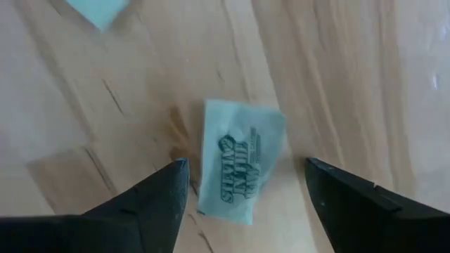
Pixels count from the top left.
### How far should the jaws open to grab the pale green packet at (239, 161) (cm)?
3.3cm.

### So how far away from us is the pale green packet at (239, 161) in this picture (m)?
0.100m.

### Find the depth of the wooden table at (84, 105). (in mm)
101mm.

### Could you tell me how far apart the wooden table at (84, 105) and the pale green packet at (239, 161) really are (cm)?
7.4cm.

